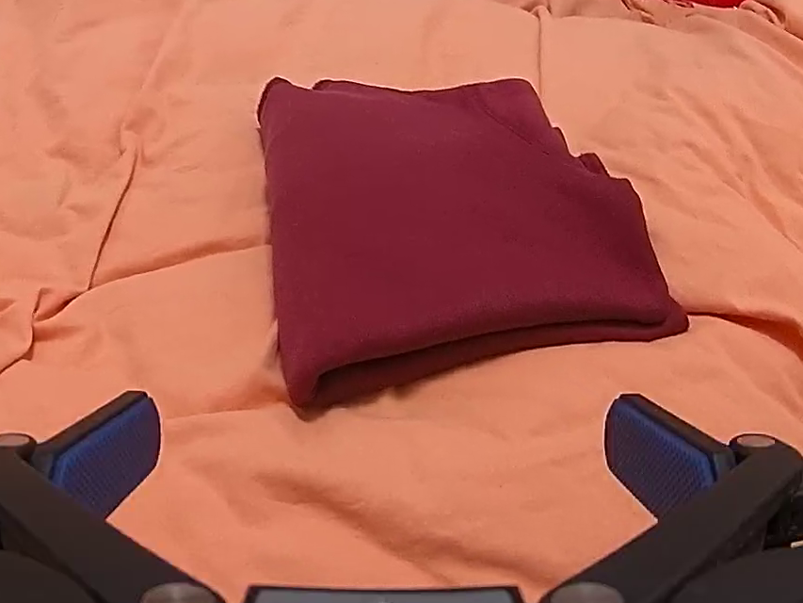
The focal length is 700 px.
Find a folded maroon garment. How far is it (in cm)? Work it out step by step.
Pixel: (452, 228)
Edge pixels: (270, 249), (616, 178)
Size in the image = √((616 − 270)² + (249 − 178)²) = 353 px
Real size ≈ 19.5 cm
Distance from the camera = focal length × real size ÷ size in the image = 700 × 19.5 ÷ 353 = 38.7 cm
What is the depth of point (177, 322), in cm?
35.8
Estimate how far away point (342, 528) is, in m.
0.251
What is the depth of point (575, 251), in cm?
35.5
